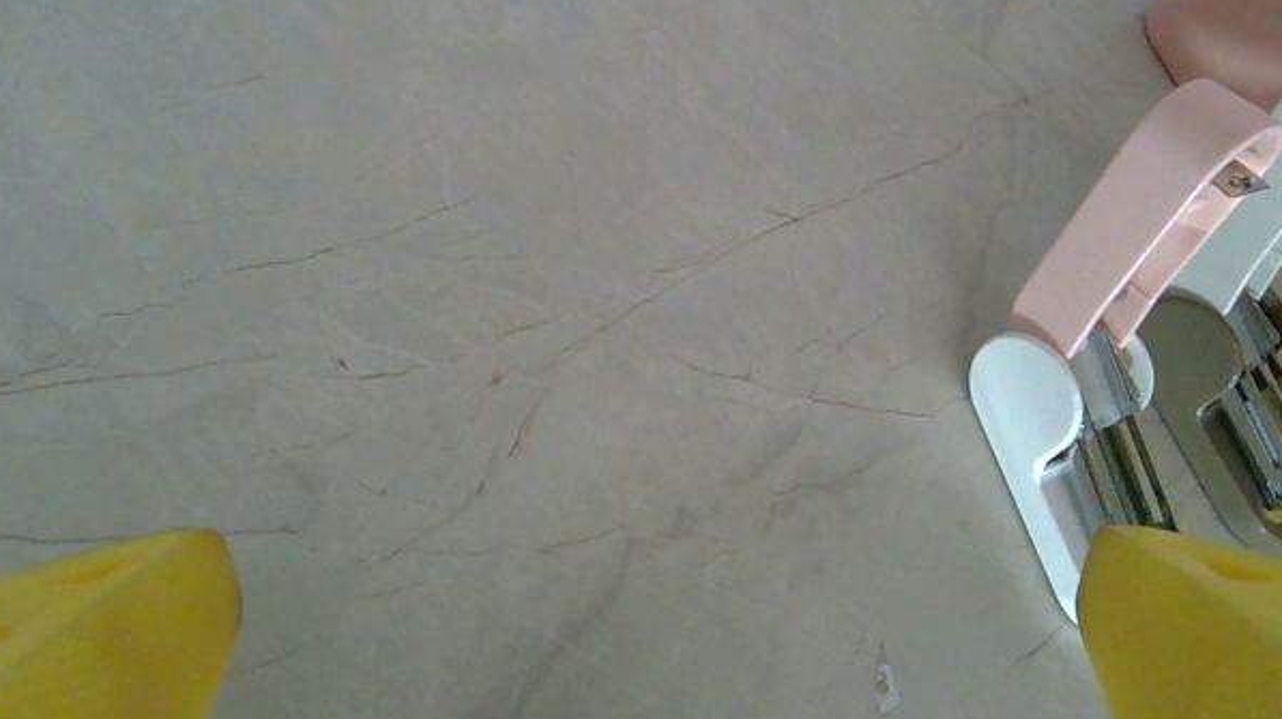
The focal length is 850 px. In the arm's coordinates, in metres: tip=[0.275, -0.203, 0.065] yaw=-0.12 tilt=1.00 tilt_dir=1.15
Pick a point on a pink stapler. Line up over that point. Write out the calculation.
Pink stapler: at (1061, 383)
Going straight down, the gripper lands at: (529, 610)
Error right in the image ≈ 0.097 m
Error up in the image ≈ 0.042 m
Image right, in the arm's axes = (cos(yaw), sin(yaw)) = (cos(-0.12), sin(-0.12)) = (0.993, -0.120)
Image up, in the arm's axes = (-sin(yaw), cos(yaw)) = (0.120, 0.993)
Move = error right * image right + error up * image up = 0.097 * (0.993, -0.120) + 0.042 * (0.120, 0.993) = (0.101, 0.030) m
Goal = tip + move = (0.275, -0.203) + (0.101, 0.030) = (0.376, -0.173) m
Length of the move = sqrt(0.101^2 + 0.030^2) = 0.105 m
Already lined up (within 0.02 m)? 0.105 >= 0.02, so no
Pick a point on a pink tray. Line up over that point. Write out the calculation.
Pink tray: at (1257, 16)
Going straight down, the gripper lands at: (529, 610)
Error right in the image ≈ 0.195 m
Error up in the image ≈ 0.162 m
Image right, in the arm's axes = (cos(yaw), sin(yaw)) = (cos(-0.12), sin(-0.12)) = (0.993, -0.120)
Image up, in the arm's axes = (-sin(yaw), cos(yaw)) = (0.120, 0.993)
Move = error right * image right + error up * image up = 0.195 * (0.993, -0.120) + 0.162 * (0.120, 0.993) = (0.213, 0.137) m
Goal = tip + move = (0.275, -0.203) + (0.213, 0.137) = (0.488, -0.066) m
Length of the move = sqrt(0.213^2 + 0.137^2) = 0.253 m
Already lined up (within 0.02 m)? 0.253 >= 0.02, so no
